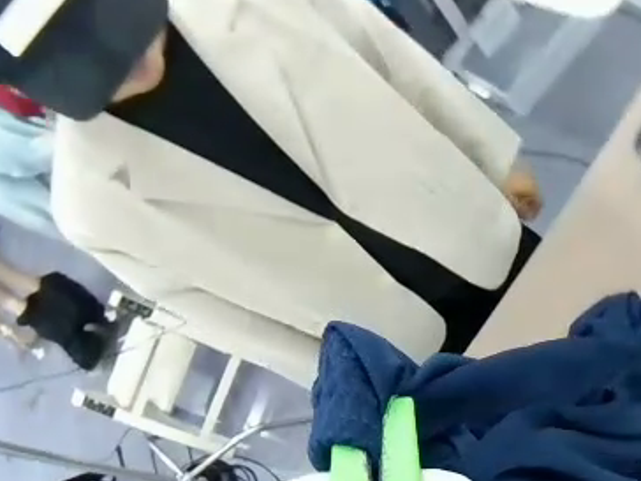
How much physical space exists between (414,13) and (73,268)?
2.229m

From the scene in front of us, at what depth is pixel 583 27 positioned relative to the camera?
200.2 centimetres

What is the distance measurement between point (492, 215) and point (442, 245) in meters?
0.116

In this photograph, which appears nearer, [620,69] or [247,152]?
[247,152]

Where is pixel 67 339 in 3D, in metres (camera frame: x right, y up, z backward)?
(-1.257, -0.473, -2.973)

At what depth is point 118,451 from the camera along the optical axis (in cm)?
284.0

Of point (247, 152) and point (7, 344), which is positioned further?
point (7, 344)

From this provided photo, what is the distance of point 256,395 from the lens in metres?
2.393

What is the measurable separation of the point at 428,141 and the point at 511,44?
156.7cm

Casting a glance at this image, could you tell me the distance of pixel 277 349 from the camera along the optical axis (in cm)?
84.2

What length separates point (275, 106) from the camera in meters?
0.710

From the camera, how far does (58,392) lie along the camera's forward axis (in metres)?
3.385

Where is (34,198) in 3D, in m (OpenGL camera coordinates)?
(-0.844, 0.125, -1.751)

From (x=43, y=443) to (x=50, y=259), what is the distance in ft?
3.481

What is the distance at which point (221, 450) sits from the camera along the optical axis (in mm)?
2276

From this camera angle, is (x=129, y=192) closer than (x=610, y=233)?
Yes

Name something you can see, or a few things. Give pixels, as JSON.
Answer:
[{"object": "dark navy bottoms", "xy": [553, 414]}]

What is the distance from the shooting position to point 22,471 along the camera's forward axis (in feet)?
10.847
